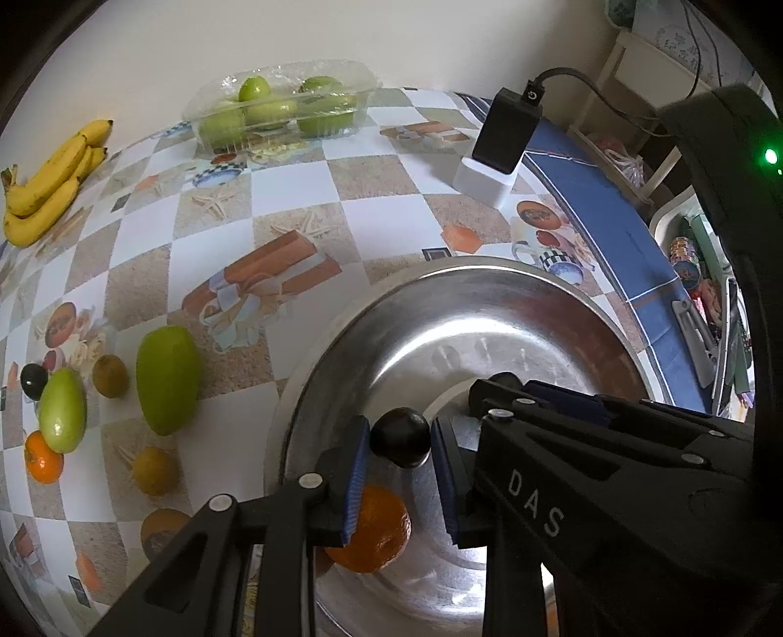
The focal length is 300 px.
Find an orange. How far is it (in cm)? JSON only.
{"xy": [381, 534], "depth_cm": 10.1}
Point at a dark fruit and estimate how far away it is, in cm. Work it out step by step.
Position in the image: (401, 432)
Edge pixels: (391, 460), (416, 411)
Size in pixels = sqrt((416 - 391)^2 + (460 - 411)^2) = 55 px
Real size ≈ 2.3 cm
Distance = focal length * real size / size in pixels = 300 * 2.3 / 55 = 12.5 cm
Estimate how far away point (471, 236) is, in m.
0.21
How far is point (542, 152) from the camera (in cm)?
30.5
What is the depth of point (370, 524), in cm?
10.1
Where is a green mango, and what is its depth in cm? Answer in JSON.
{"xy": [167, 359], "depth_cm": 11.0}
